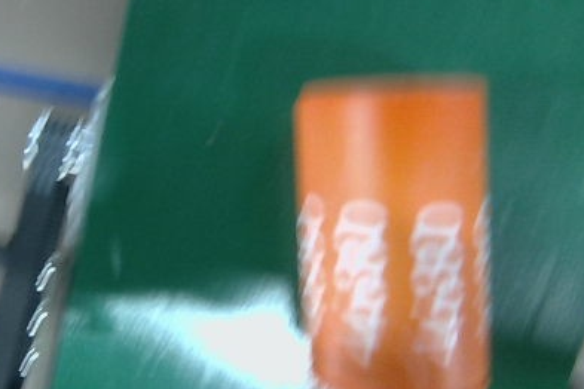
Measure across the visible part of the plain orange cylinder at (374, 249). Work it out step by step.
True span ≈ 4.6 cm
Endpoints: (299, 251), (488, 248)
Span in the image = √((488 - 299)² + (251 - 248)²) = 189 px
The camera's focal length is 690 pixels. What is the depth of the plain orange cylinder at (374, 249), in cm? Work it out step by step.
Distance = focal length × true span / span in the image = 690 × 4.6 / 189 = 16.8 cm
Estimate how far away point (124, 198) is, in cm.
19.7
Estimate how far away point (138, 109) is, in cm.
19.4
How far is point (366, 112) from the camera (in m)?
0.159
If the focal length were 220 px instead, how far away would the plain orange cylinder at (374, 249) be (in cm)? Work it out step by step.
Distance = focal length × true span / span in the image = 220 × 4.6 / 189 = 5.4 cm
